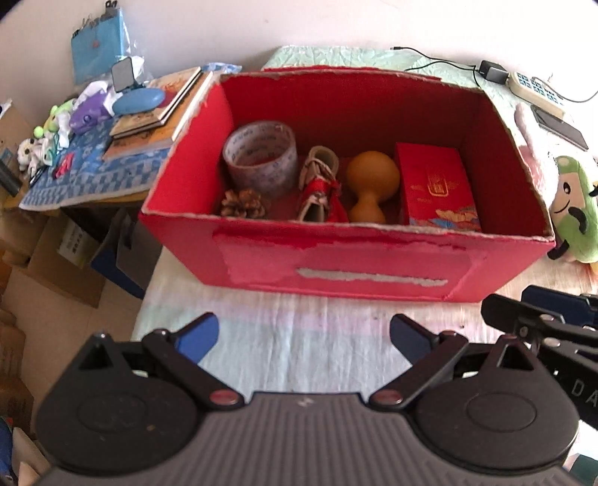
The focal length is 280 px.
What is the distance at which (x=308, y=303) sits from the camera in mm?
265

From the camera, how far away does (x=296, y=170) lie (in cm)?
31.0

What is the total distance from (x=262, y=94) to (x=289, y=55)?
37.5 centimetres

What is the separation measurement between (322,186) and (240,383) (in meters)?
0.207

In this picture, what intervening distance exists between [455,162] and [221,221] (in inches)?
10.57

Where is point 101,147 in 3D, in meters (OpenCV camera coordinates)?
(-0.446, -0.216, 0.448)

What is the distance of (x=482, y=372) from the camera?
0.206 feet

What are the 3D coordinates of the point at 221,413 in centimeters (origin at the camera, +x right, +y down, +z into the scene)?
(-1.9, 3.7, 5.2)

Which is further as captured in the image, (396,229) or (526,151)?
(526,151)

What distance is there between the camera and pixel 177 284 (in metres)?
0.284

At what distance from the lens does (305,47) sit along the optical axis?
54.8 cm

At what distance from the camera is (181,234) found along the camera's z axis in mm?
181

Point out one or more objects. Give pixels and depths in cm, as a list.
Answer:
- red box (348, 262): 18.7 cm
- cluttered side table (93, 176): 40.7 cm

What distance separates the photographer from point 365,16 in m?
0.462

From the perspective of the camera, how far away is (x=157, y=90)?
42.4 centimetres

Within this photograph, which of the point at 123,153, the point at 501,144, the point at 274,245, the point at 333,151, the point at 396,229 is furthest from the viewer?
the point at 123,153

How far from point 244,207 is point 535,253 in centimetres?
25.7

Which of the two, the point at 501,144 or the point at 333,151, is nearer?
the point at 501,144
